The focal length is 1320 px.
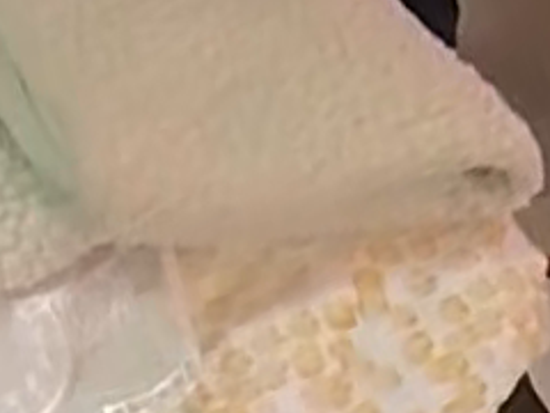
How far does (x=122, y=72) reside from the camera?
434 millimetres

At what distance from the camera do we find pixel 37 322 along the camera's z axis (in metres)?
0.427

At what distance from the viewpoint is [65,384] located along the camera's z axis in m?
0.421

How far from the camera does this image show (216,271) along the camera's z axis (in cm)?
44.8

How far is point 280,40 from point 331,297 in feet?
0.288

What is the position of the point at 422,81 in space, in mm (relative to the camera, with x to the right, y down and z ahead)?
(49, -42, 449)

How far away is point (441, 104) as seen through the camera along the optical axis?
17.39 inches

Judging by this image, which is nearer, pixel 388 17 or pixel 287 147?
pixel 287 147

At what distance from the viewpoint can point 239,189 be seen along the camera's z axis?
16.12 inches

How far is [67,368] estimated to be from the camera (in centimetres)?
42.4

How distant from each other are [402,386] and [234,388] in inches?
2.15

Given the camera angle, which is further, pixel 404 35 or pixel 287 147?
pixel 404 35

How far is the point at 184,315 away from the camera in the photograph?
0.449m

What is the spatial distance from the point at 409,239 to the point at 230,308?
0.066 m

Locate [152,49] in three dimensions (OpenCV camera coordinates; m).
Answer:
(-0.041, -0.052, 0.438)

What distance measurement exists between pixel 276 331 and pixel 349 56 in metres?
0.095

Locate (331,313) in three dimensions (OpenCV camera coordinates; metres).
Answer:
(0.018, 0.035, 0.438)

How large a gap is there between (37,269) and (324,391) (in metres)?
0.101

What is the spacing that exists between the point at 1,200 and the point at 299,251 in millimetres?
103

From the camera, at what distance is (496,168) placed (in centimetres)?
45.0
